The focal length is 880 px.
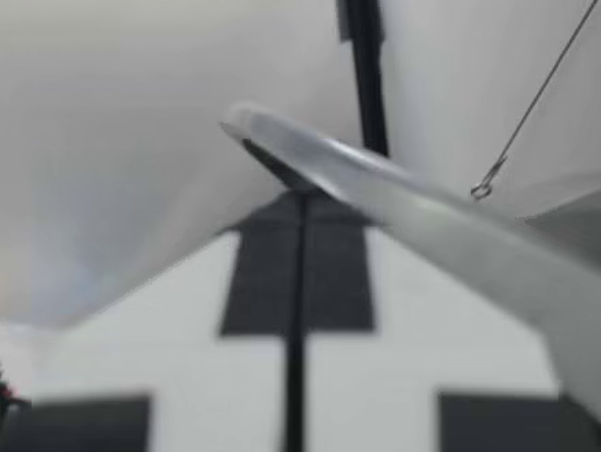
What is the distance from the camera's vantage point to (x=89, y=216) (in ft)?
2.95

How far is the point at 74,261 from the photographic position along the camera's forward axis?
919 mm

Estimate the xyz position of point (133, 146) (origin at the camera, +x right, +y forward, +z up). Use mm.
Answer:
(-165, 866, 79)

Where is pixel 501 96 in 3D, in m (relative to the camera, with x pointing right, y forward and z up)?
(0.145, 0.634, 0.094)

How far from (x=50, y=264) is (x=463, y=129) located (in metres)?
0.47

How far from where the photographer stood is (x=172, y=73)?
83.4 centimetres

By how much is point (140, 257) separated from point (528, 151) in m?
0.45

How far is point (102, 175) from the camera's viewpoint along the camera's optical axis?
88.1 centimetres

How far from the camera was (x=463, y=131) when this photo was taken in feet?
2.28

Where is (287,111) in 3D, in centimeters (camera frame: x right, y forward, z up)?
(-1.2, 83.2, 10.9)

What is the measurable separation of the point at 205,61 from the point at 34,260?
0.29m

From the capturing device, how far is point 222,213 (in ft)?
2.89

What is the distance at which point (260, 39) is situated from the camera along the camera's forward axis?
812mm

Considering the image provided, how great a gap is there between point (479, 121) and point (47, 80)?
0.43m

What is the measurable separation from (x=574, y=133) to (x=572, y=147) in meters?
0.01

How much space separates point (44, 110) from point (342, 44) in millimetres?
304

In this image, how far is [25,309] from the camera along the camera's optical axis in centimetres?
95.1

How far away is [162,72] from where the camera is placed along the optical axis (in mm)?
834
